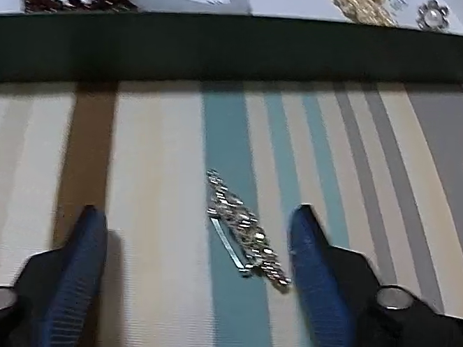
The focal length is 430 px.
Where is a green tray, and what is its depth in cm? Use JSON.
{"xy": [199, 61], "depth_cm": 16.7}
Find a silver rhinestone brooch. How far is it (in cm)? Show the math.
Position in the image: (246, 235)
Endpoints: (222, 243), (259, 224)
Span in pixels = √((259 − 222)² + (243 − 224)²) = 42 px
Physical span ≈ 1.4 cm
Depth = focal length × physical span ÷ span in pixels = 430 × 1.4 ÷ 42 = 14.3 cm
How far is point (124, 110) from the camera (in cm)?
16.1
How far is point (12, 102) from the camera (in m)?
0.154
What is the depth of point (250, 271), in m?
0.128
